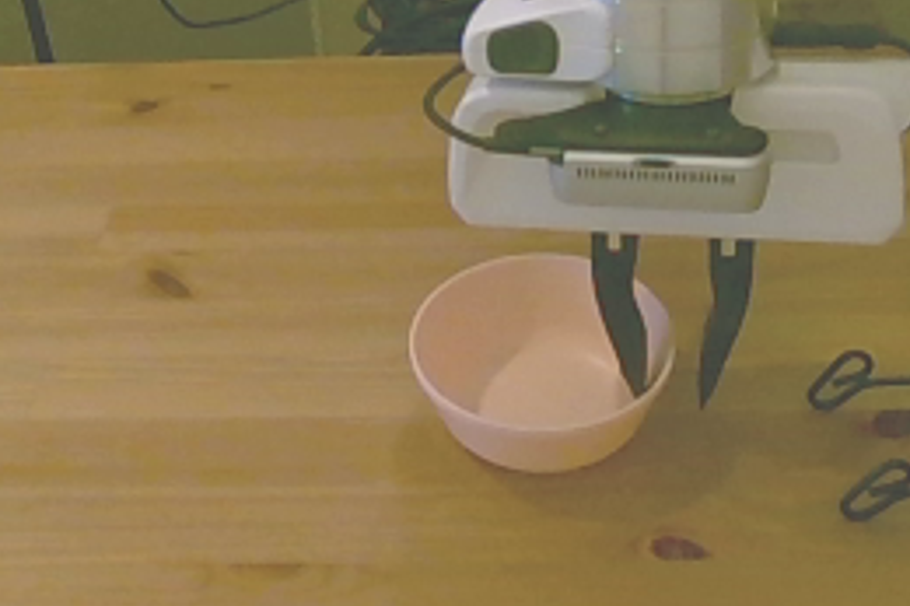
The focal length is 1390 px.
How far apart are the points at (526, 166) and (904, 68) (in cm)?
16.3
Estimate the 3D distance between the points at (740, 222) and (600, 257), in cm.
6.8
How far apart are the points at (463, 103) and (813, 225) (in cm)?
15.8
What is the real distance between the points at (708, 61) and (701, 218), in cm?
8.4
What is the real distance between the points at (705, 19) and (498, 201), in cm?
13.4
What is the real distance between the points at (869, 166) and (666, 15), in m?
0.112
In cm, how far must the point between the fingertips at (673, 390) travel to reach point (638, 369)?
2.6
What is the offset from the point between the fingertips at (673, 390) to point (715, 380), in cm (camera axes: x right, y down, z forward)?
1.6, -0.8, -2.1
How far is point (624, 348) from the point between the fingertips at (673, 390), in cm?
3.8
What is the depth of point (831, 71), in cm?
56.9
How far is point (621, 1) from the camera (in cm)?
54.4
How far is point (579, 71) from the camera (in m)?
0.565
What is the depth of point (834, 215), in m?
0.585
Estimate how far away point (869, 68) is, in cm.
56.9
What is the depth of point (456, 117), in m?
0.602
